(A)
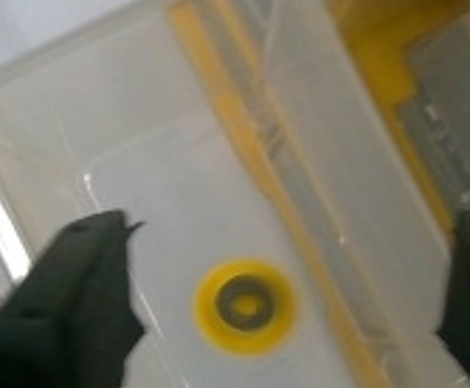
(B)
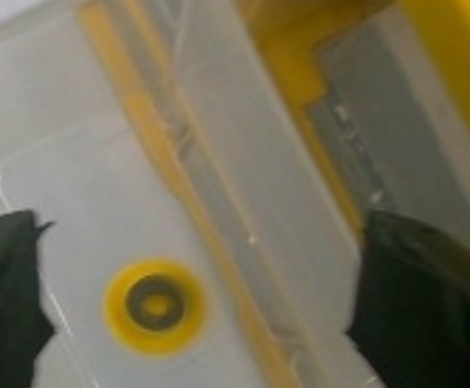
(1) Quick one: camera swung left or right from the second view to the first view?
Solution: Left
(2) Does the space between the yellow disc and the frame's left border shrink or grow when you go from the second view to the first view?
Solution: Grow
